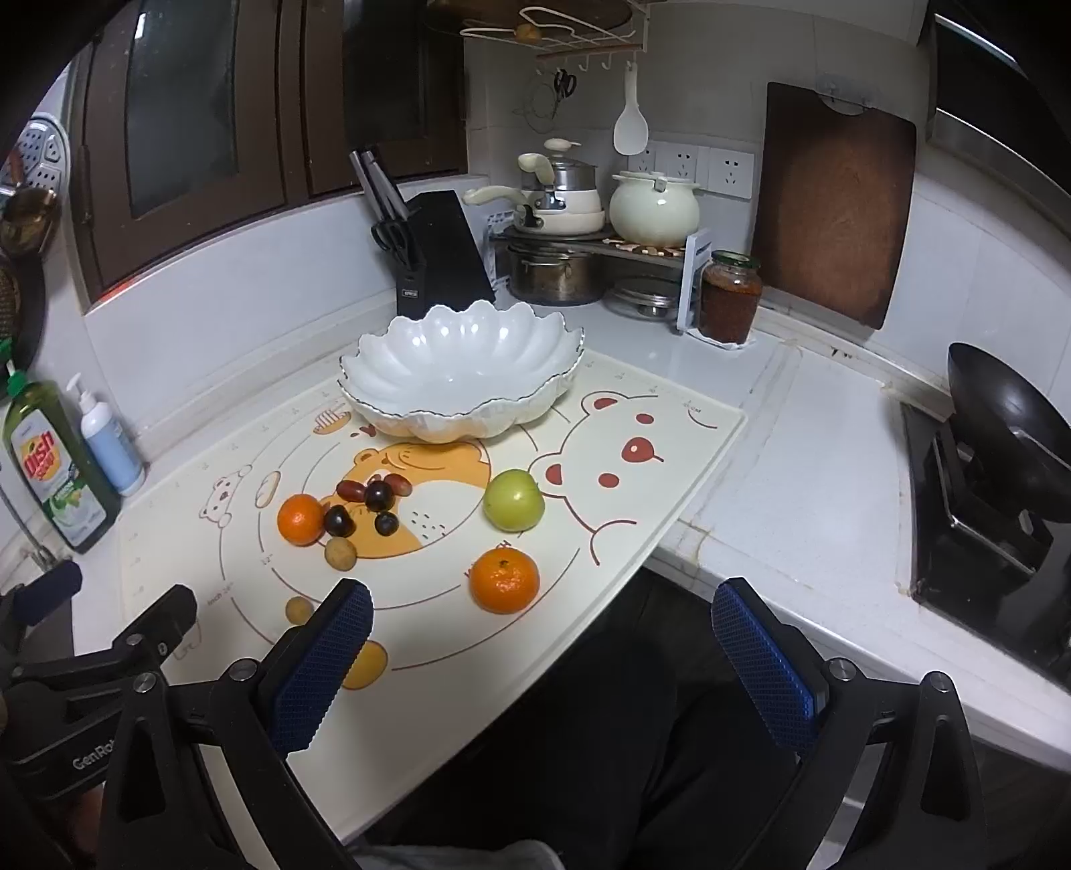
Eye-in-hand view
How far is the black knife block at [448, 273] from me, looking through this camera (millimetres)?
I'd estimate 609 millimetres.
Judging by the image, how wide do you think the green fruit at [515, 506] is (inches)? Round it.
Something like 2 inches.
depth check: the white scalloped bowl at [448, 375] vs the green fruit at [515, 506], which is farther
The white scalloped bowl.
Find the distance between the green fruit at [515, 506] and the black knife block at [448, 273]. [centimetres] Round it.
Estimated: 47 centimetres.
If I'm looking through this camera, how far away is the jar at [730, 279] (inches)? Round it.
It's 22 inches away.
